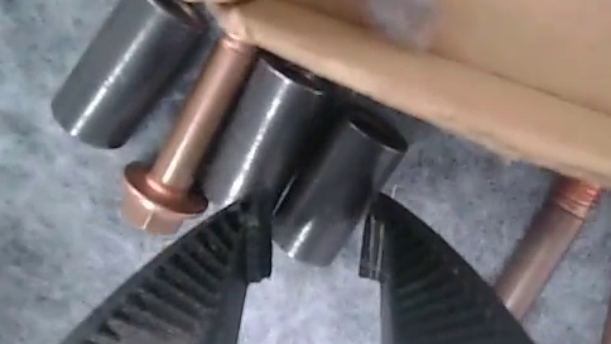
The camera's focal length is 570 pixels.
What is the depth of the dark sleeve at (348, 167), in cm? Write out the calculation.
Physical size ≈ 4.0 cm
Opposite edges: (289, 256), (382, 119)
Apparent size = √((382 − 289)² + (256 − 119)²) = 166 px
Distance = focal length × physical size ÷ apparent size = 570 × 4.0 ÷ 166 = 13.7 cm
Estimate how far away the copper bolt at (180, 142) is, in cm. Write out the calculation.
Physical size ≈ 4.4 cm
Opposite edges: (151, 232), (210, 53)
Apparent size = √((210 − 151)² + (232 − 53)²) = 188 px
Distance = focal length × physical size ÷ apparent size = 570 × 4.4 ÷ 188 = 13.3 cm
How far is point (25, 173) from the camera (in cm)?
15.3
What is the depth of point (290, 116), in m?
0.130
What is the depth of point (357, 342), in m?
0.160
